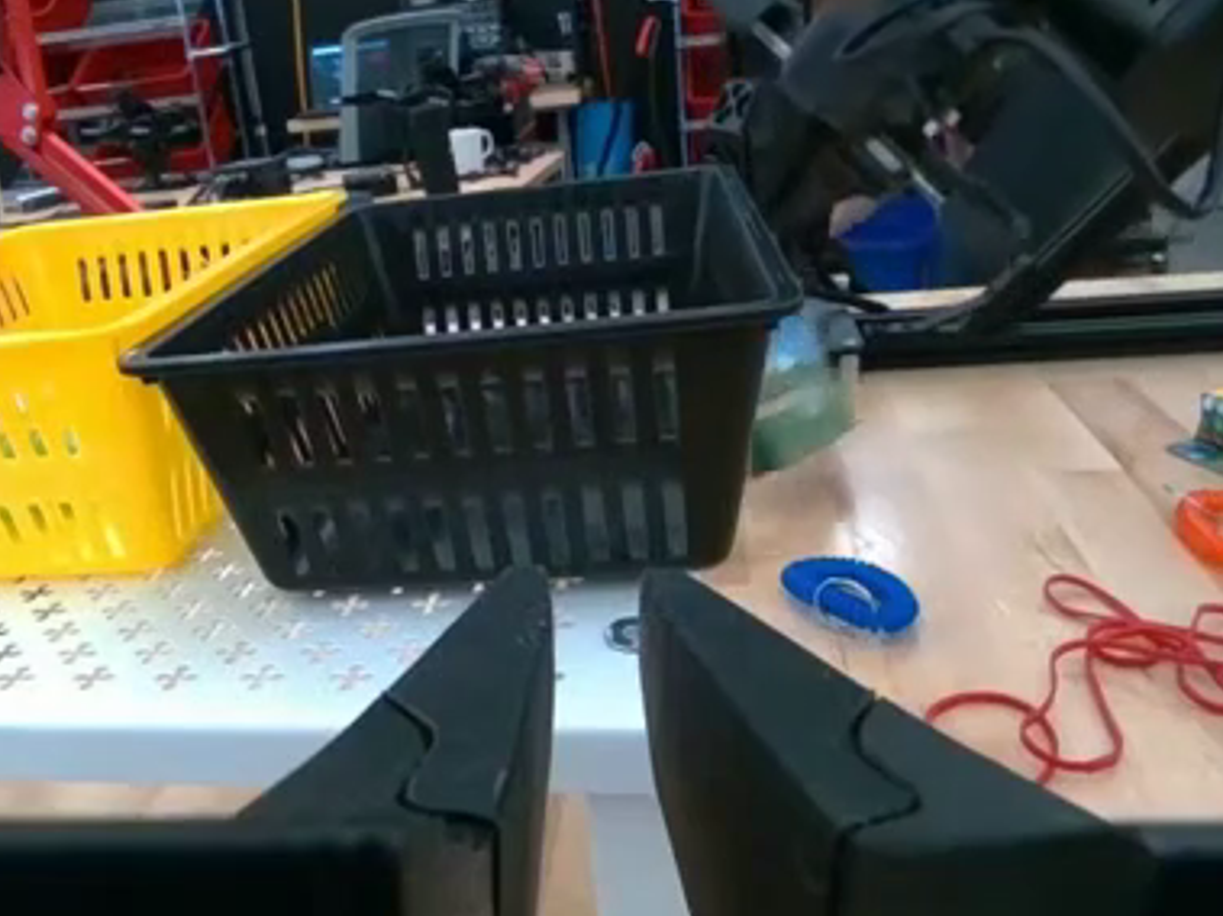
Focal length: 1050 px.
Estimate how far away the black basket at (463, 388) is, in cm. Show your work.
Real size: about 10.3 cm
Edges: (185, 425), (762, 360)
Size in the image = sqrt((762 - 185)^2 + (425 - 360)^2) = 581 px
Depth = focal length * real size / size in the image = 1050 * 10.3 / 581 = 18.6 cm
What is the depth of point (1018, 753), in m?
0.337
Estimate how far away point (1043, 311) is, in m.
0.684
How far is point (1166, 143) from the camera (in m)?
0.403
